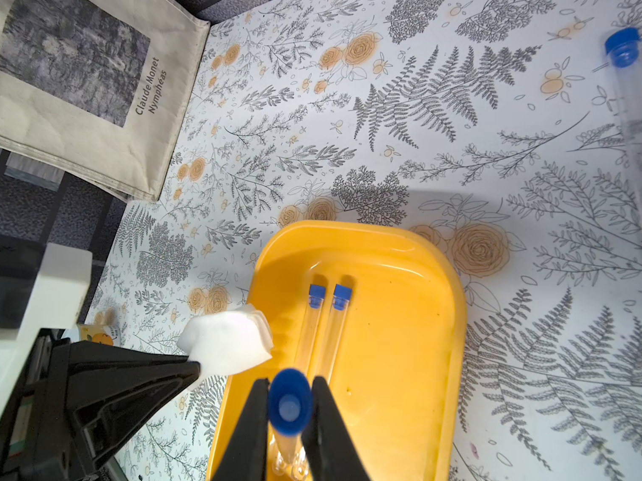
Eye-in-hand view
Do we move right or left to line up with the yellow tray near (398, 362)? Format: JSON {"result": "right"}
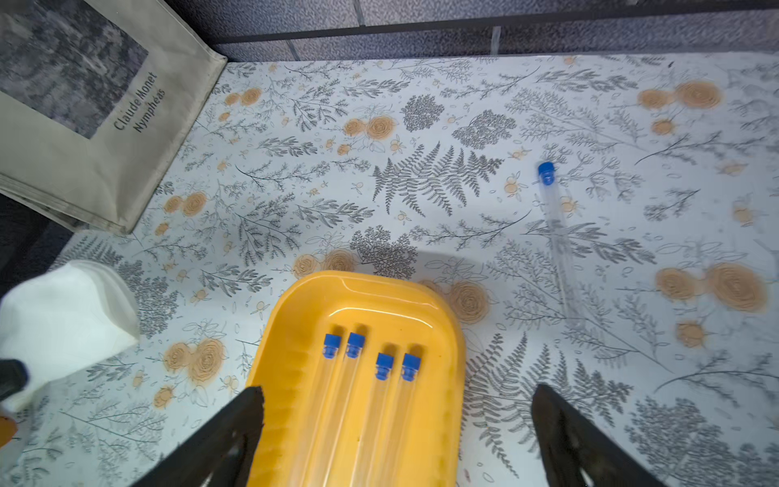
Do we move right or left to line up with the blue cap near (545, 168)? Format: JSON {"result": "right"}
